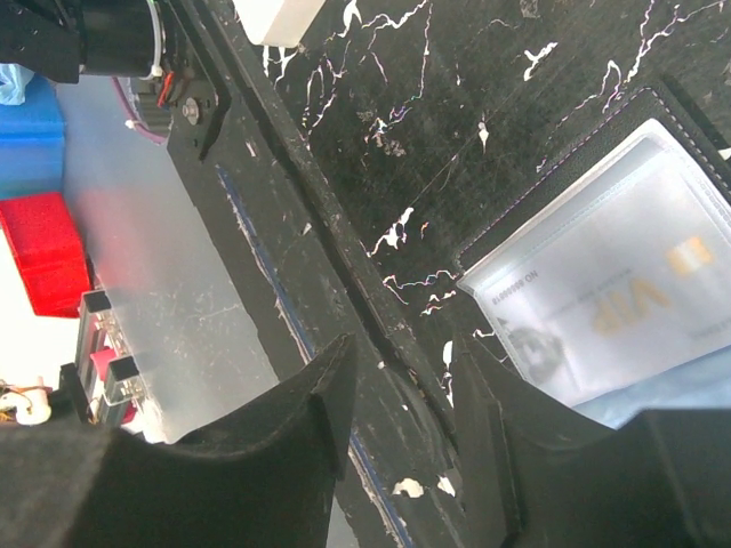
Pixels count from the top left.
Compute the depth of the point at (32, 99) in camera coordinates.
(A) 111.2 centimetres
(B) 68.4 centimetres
(B) 68.4 centimetres
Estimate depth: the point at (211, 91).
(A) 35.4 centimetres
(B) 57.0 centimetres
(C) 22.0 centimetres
(A) 35.4 centimetres
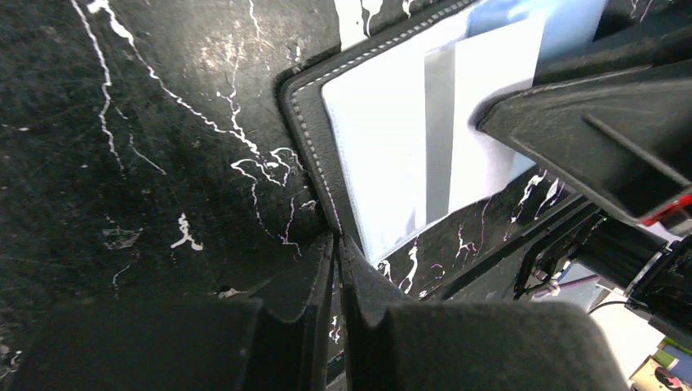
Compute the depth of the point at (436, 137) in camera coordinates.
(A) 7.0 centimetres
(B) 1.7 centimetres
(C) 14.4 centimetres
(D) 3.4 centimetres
(C) 14.4 centimetres
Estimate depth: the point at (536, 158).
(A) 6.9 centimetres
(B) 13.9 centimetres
(B) 13.9 centimetres
